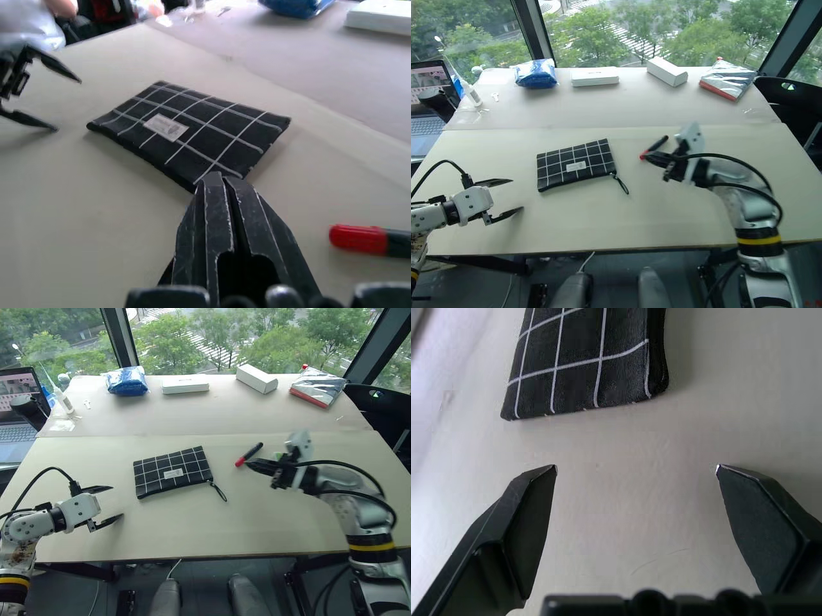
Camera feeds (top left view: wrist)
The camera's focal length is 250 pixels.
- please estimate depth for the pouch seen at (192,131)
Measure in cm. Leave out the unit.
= 25.9
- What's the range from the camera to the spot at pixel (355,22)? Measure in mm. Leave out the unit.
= 408
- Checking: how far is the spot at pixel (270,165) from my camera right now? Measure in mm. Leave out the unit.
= 220
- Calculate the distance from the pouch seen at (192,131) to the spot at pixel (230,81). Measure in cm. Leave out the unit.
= 11.5
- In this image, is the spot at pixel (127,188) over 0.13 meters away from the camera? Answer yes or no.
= Yes.
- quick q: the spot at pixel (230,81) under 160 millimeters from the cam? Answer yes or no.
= No.
